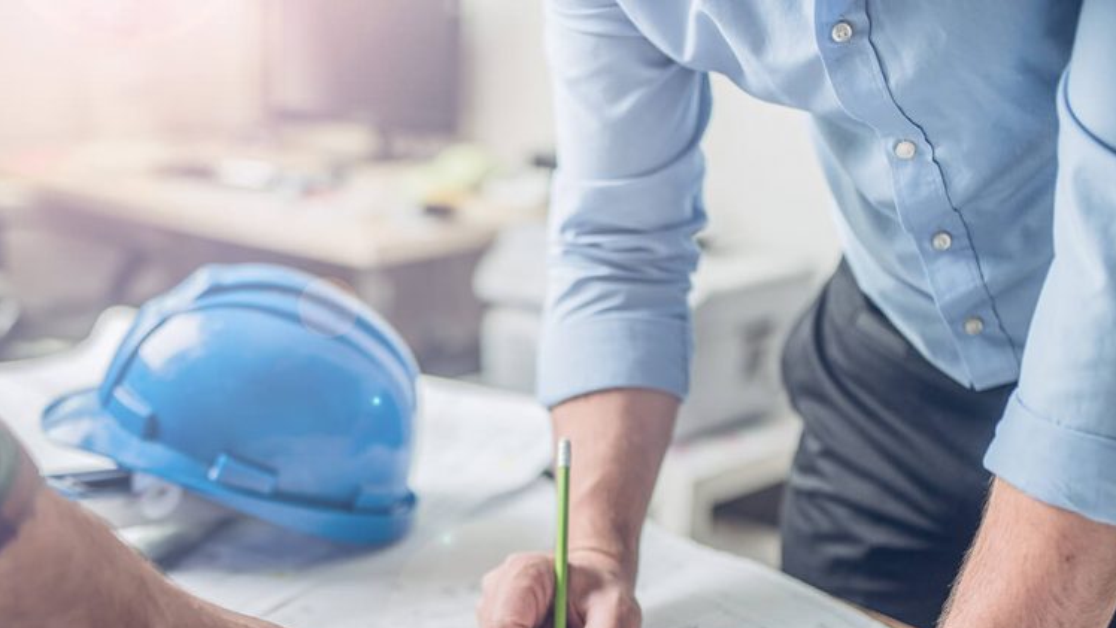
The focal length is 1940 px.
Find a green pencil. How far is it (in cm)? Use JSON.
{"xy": [561, 573], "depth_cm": 113.0}
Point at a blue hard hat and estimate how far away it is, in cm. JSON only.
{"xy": [261, 402], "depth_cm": 127.0}
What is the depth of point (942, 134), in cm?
111.3
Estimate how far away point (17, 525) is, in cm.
87.9
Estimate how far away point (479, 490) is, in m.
1.41
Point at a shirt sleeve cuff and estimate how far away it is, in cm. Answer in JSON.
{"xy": [615, 358], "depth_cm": 129.2}
